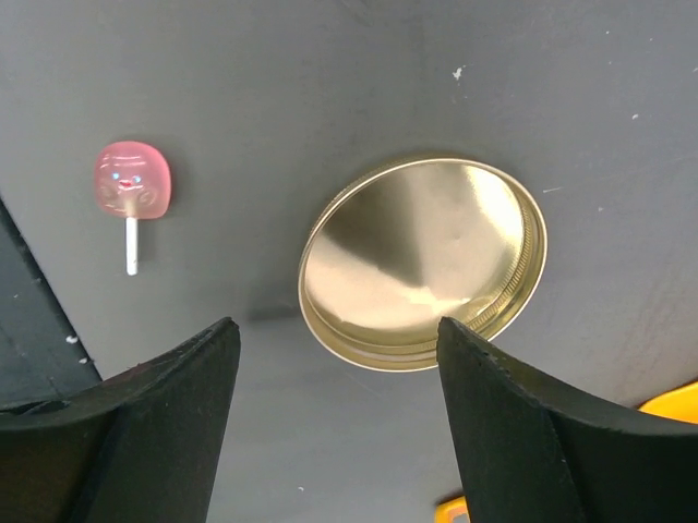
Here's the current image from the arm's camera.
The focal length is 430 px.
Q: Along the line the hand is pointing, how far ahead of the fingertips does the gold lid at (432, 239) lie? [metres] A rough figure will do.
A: 0.02 metres.
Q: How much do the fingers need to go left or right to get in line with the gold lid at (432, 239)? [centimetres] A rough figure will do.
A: Right 3 centimetres.
